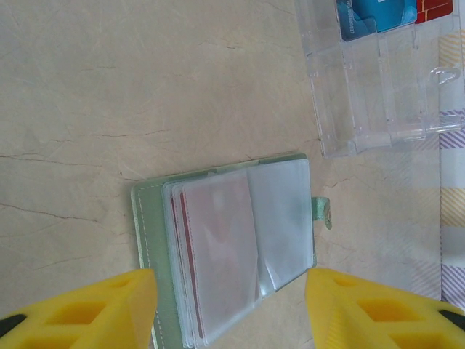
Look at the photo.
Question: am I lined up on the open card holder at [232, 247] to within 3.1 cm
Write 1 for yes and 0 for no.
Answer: 0

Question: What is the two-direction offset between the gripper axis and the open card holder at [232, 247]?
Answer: right: 0.3 cm, then down: 5.8 cm

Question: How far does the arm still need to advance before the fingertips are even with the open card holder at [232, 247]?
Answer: 8.6 cm

